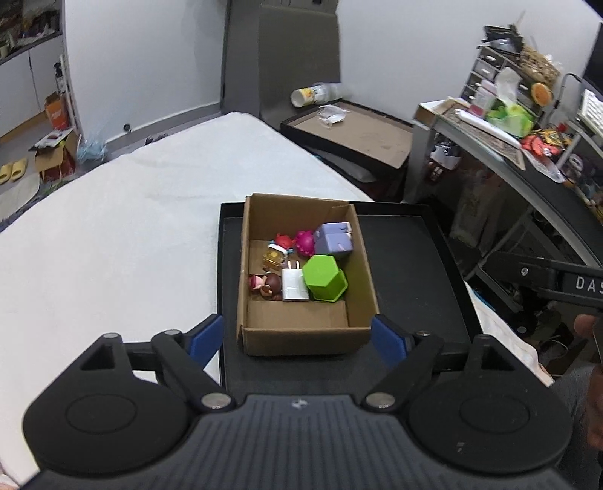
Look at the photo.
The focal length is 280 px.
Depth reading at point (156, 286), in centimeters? 38.5 cm
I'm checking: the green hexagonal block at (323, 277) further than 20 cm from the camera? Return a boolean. true
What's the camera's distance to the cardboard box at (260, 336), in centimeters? 28.6 cm
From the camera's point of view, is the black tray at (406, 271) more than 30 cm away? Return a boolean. true
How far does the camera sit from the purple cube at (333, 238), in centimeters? 38.0 cm
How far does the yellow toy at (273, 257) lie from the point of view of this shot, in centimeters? 40.9 cm
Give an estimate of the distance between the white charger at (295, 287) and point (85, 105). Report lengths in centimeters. 148.4 cm
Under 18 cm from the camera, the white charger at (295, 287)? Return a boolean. false
